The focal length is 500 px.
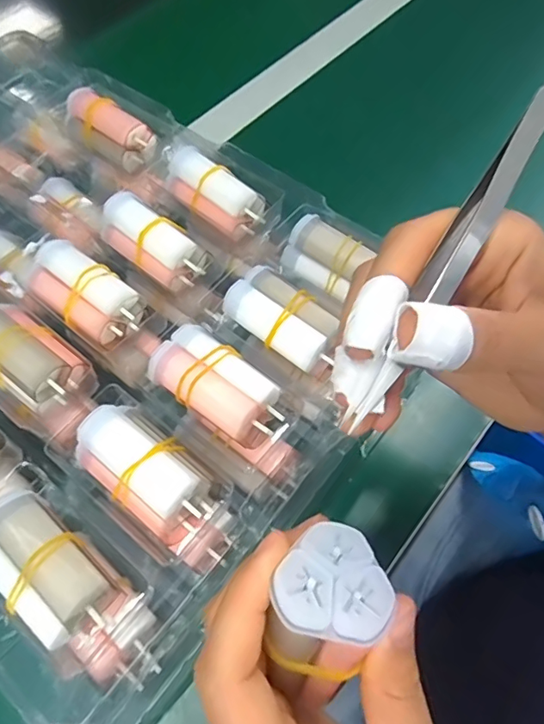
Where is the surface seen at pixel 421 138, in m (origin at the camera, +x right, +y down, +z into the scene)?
(0.278, -0.416, 0.937)

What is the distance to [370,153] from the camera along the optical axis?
1011mm

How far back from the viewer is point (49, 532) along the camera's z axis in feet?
0.698

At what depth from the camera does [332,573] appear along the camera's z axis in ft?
0.504

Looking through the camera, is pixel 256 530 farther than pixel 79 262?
No

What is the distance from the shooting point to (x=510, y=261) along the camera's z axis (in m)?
0.169

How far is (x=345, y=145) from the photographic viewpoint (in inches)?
40.07

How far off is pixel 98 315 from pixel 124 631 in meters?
0.152

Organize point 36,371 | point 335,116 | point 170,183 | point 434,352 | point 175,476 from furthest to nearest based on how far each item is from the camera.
point 335,116 > point 170,183 > point 36,371 > point 175,476 > point 434,352

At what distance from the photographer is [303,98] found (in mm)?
977

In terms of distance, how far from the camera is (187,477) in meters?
0.222

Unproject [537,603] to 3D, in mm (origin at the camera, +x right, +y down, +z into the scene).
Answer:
(134, 121, 253)

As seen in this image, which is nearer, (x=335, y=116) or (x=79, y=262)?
(x=79, y=262)

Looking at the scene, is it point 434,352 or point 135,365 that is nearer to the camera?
point 434,352

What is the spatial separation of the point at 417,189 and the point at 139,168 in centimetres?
81.0

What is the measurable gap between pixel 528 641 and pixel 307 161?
3.325 feet

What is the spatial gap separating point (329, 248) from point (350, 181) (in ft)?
2.874

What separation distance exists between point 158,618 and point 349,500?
0.150 metres

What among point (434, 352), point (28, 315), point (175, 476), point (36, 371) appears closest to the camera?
point (434, 352)

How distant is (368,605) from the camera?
0.148m

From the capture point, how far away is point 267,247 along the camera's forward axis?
0.333 m

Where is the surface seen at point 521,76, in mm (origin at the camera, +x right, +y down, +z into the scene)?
(507, -580, 1023)

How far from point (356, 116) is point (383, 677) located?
3.243 feet
